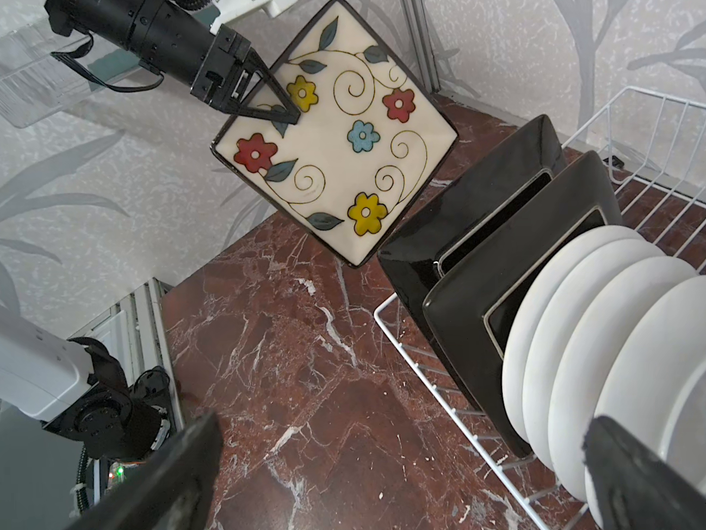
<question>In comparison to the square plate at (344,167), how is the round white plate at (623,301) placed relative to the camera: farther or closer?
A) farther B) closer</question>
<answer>B</answer>
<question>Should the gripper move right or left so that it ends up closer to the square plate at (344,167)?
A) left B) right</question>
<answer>A</answer>
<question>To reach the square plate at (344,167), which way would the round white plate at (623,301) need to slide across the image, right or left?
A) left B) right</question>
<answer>A</answer>
